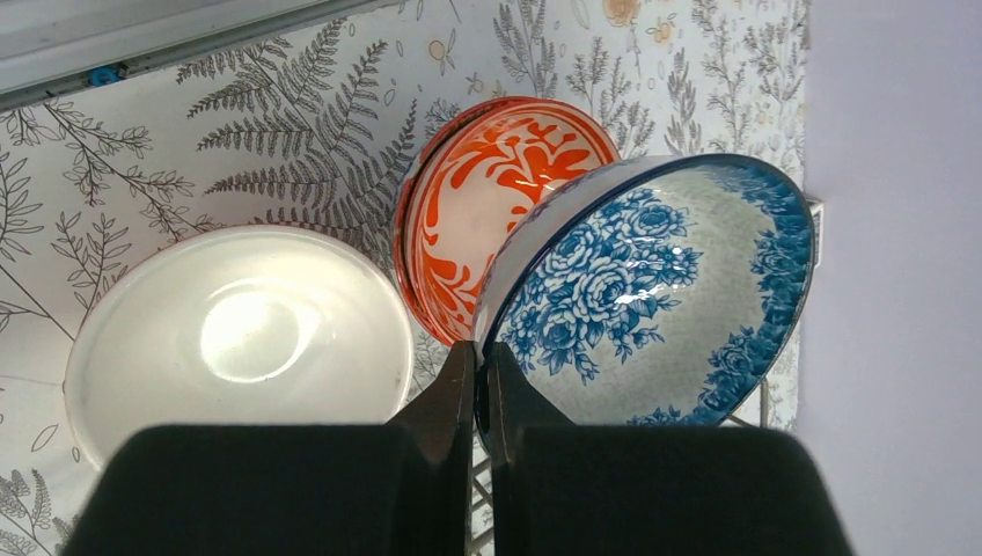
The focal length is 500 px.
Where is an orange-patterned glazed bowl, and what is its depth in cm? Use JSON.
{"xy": [533, 144], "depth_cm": 22.8}
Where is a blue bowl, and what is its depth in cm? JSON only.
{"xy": [649, 275], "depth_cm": 19.0}
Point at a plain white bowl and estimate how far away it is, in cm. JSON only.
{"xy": [247, 333], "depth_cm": 22.0}
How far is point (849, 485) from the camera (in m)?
0.570
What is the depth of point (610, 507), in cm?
3.1
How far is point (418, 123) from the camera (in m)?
0.245
